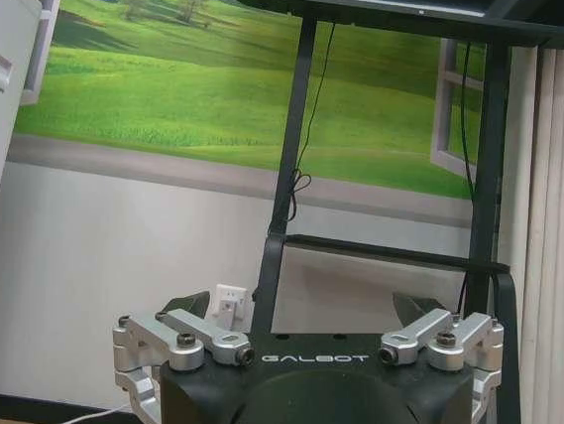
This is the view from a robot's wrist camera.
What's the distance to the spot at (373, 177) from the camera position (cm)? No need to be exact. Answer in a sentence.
In this image, the depth of the spot at (373, 177) is roughly 113cm.

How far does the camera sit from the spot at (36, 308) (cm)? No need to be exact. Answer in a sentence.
Seen from the camera, the spot at (36, 308) lies at a depth of 107cm.

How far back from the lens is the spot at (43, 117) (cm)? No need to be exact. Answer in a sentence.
The photo places the spot at (43, 117) at a depth of 112cm.

